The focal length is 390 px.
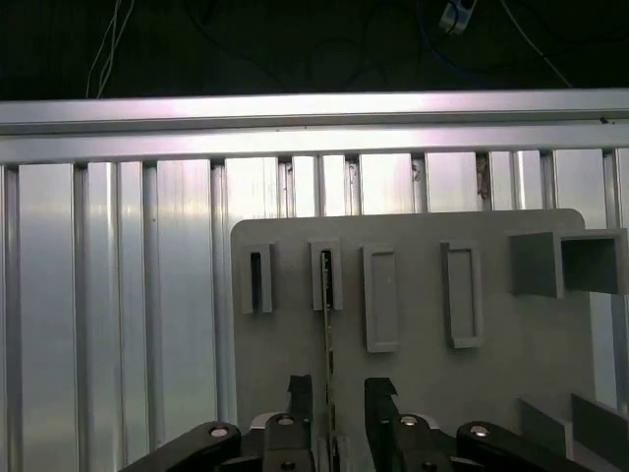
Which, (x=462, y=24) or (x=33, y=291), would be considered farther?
(x=462, y=24)

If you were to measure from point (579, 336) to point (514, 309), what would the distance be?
42 millimetres

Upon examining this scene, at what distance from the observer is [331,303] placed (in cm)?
20.1

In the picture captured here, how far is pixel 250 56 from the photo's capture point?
106.3 centimetres

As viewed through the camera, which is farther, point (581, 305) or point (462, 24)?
point (462, 24)

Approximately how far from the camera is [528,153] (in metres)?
0.236

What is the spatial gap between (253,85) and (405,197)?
3.100 ft

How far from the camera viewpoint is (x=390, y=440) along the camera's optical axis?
0.362 feet

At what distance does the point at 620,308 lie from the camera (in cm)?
23.5

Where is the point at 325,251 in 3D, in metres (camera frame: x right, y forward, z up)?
(0.007, 0.200, -0.005)

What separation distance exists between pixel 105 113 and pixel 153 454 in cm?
20.2

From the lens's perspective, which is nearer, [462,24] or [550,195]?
[550,195]

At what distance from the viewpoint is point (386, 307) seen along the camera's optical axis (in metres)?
0.213

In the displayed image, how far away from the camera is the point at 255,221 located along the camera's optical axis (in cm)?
22.3

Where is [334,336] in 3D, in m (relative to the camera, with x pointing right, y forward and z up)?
(0.012, 0.221, -0.054)

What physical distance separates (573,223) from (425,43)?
40.43 inches

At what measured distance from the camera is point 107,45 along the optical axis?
105.7 centimetres

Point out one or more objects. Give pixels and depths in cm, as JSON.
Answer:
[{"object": "grey fixture plate", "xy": [423, 394], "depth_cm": 22.1}]
